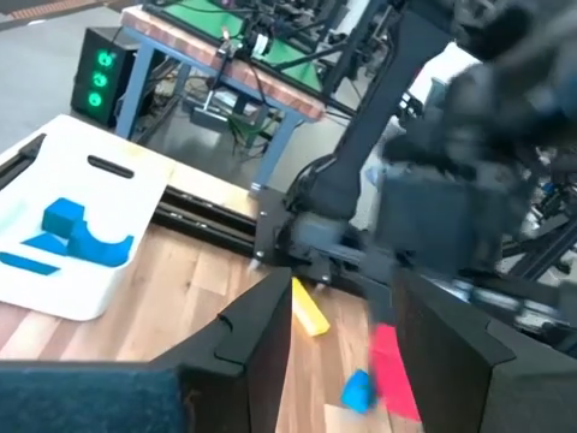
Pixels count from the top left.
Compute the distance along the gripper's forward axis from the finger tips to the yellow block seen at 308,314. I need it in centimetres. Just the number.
34.9

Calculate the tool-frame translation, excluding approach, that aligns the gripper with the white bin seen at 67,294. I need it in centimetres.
23.2 left, 12.6 down

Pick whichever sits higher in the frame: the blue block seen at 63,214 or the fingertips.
The blue block seen at 63,214.

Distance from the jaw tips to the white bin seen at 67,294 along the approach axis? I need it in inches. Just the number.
8.2

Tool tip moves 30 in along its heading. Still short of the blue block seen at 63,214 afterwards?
No.

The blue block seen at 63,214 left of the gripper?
Yes.

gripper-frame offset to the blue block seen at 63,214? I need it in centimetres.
28.1 left, 8.2 down, 29.7 forward

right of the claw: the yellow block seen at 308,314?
No.

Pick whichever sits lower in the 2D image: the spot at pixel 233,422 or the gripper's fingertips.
The spot at pixel 233,422.

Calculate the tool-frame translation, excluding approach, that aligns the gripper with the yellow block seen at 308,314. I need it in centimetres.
1.8 left, 24.0 down

